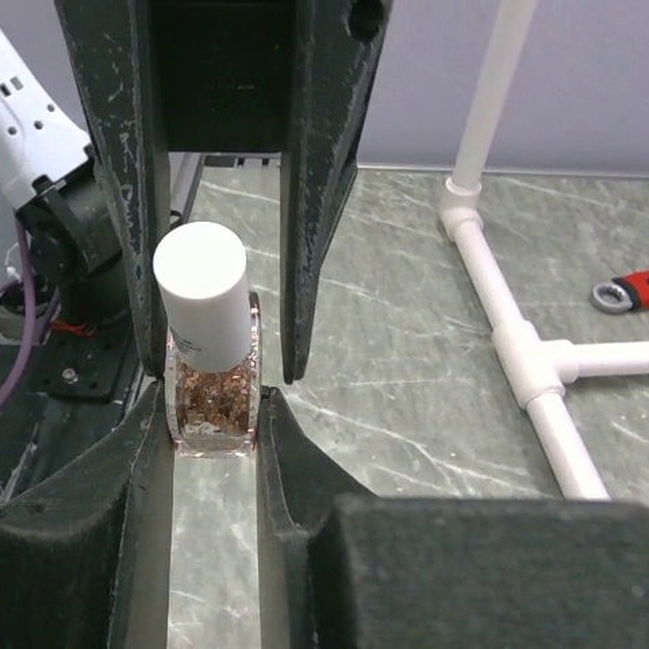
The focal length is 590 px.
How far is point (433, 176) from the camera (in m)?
0.649
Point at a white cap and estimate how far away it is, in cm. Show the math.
Location: (199, 256)
Edge pixels: (164, 300), (248, 293)
Apparent size = sqrt((248 - 164)**2 + (300 - 293)**2) = 84 px
True size ~ 1.4 cm
Depth = focal length * true size / apparent size = 590 * 1.4 / 84 = 9.8 cm
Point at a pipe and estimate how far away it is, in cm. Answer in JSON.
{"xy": [490, 95], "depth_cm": 48.0}
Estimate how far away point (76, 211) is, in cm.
41.1
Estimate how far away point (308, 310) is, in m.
0.138
